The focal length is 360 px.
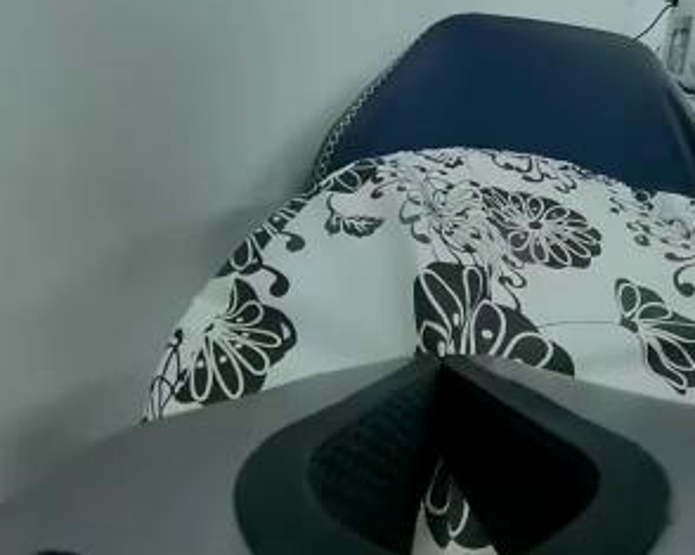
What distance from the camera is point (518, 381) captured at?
0.089m

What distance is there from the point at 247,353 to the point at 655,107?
0.415 metres

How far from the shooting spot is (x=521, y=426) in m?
0.075

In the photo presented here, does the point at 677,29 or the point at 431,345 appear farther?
the point at 677,29

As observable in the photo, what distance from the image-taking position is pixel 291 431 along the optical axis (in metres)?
0.080

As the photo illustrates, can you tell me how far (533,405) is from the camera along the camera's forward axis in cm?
7.7

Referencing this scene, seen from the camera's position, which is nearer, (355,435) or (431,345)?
(355,435)

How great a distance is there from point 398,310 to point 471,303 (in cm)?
2.7

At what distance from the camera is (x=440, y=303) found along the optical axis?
0.128m

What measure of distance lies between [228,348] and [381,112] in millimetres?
257

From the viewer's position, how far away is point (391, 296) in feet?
0.441

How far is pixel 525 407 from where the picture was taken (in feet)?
0.250

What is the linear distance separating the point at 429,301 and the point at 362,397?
0.167ft

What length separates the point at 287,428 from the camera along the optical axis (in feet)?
0.266

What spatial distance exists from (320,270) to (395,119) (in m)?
0.215

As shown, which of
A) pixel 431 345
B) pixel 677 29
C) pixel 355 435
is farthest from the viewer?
pixel 677 29

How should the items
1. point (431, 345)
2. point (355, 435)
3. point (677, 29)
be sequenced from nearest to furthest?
1. point (355, 435)
2. point (431, 345)
3. point (677, 29)

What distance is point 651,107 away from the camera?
0.250 metres

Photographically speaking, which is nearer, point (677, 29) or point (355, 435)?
point (355, 435)

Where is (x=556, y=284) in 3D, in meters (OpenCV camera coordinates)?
(0.087, 0.007, 0.136)

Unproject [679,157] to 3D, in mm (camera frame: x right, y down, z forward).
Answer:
(335, -106, 248)

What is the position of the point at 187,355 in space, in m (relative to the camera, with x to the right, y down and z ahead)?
(-0.060, 0.031, 0.139)

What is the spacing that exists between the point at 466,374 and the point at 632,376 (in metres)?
0.084
